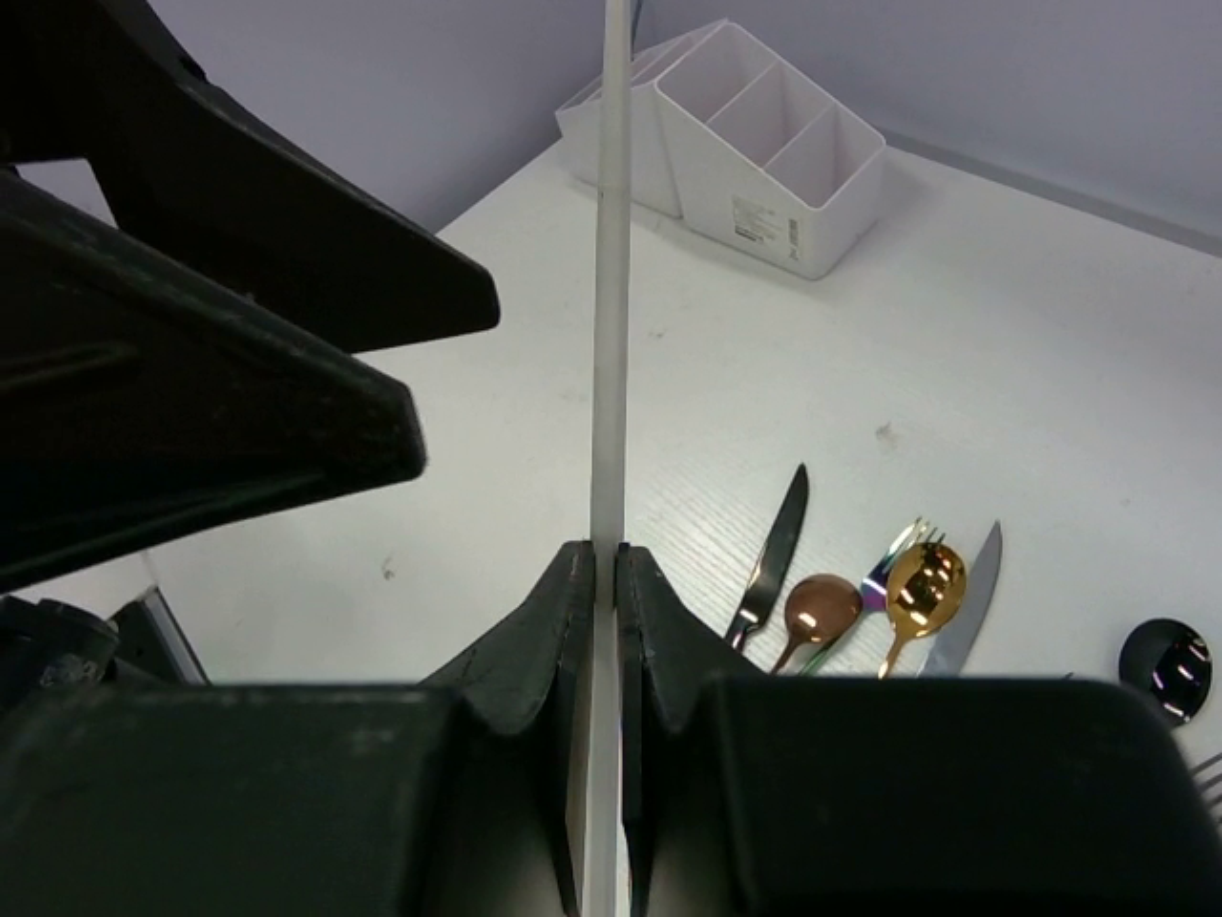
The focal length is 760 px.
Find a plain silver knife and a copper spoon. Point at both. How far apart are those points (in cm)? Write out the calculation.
Plain silver knife: pixel (969, 602), depth: about 42.3 cm
Copper spoon: pixel (821, 608), depth: about 43.2 cm
Offset across the image: about 8.1 cm
Depth offset = 43.2 - 42.3 = 0.9 cm
Straight-line distance = sqrt(offset across the image^2 + depth offset^2) = sqrt(8.1^2 + 0.9^2) = 8.1 cm
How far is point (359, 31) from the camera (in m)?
0.64
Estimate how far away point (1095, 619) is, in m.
0.40
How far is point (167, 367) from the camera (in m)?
0.09
